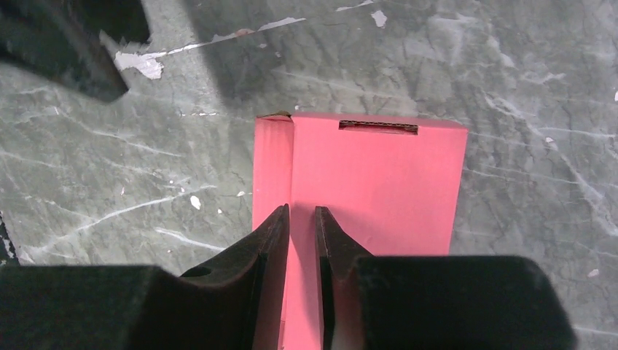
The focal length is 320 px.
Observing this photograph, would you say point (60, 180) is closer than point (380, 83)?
No

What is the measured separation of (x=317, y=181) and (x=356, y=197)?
2.0 cm

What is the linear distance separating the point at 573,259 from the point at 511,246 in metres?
0.034

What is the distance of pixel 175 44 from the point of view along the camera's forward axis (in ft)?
0.557

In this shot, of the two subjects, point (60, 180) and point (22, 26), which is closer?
point (22, 26)

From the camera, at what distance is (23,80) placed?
0.602 ft

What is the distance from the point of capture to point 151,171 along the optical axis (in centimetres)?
18.6

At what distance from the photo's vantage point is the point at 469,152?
165 mm

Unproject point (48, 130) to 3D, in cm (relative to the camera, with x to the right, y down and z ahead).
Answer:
(-16.0, -2.6, 18.8)

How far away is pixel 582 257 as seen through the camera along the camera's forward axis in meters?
0.170

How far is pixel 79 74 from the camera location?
0.098m

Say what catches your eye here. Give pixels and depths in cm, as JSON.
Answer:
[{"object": "box", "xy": [380, 189], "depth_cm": 14.5}]

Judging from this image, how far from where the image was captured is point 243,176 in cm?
18.1

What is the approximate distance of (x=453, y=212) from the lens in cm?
14.2

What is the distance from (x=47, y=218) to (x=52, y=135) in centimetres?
5.4

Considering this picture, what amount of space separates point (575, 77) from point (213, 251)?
0.706ft

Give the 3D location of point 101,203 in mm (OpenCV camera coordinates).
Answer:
(-132, 19, 194)

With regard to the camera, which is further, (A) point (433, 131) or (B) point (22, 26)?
(A) point (433, 131)
